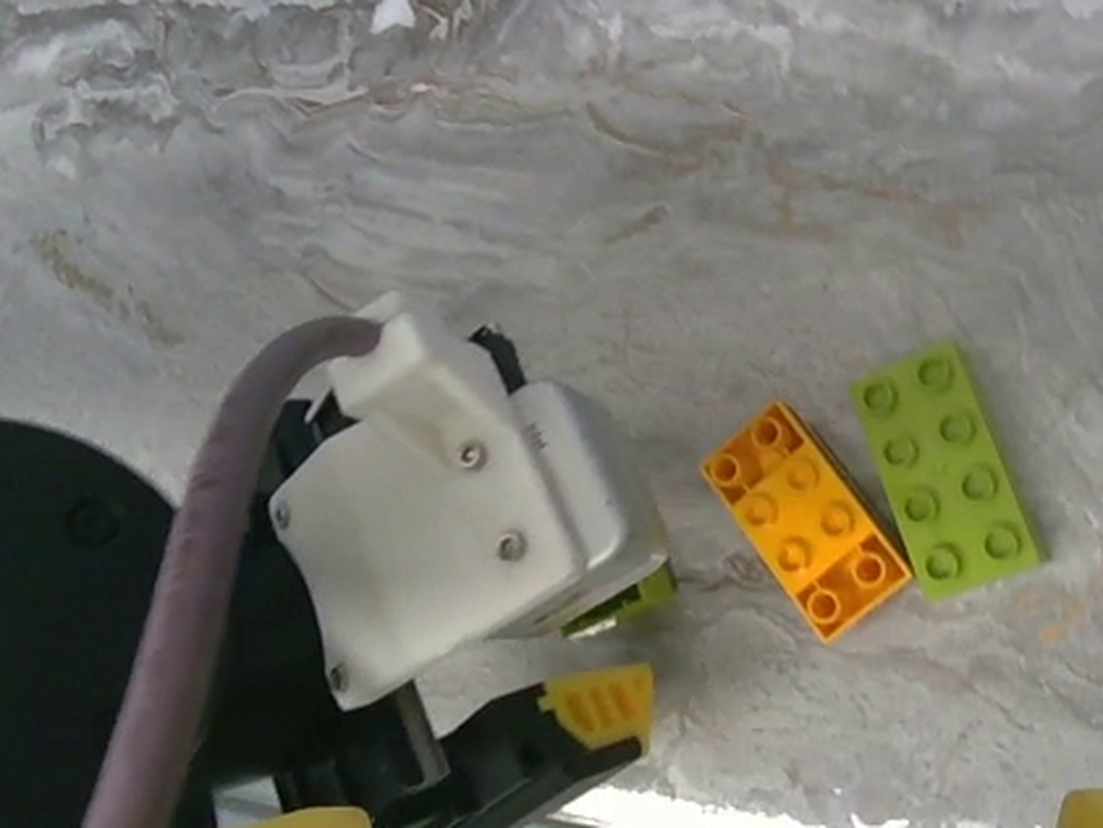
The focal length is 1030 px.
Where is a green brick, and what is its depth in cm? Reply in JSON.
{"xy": [965, 525], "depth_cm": 26.6}
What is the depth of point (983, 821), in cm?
27.6
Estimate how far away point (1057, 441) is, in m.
0.276
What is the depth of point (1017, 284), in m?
0.284
